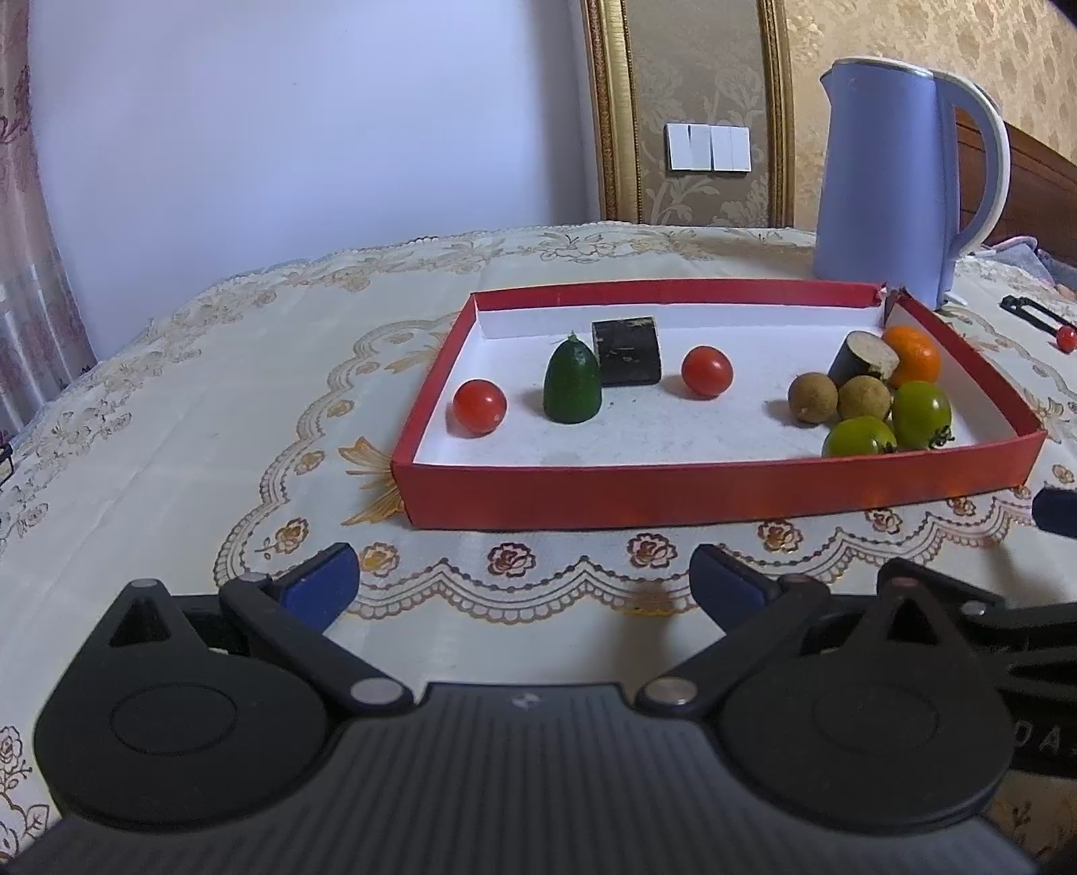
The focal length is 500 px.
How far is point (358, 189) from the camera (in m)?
0.840
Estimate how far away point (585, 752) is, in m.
0.050
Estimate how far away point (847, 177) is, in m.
0.343
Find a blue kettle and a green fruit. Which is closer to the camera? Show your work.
Blue kettle: pixel (888, 226), depth ≈ 32.8 cm
Green fruit: pixel (573, 384), depth ≈ 24.0 cm
Comparison: 24.0 < 32.8
Answer: green fruit
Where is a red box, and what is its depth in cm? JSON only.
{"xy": [708, 441], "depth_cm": 22.6}
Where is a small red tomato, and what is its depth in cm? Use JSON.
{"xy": [705, 369], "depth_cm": 24.6}
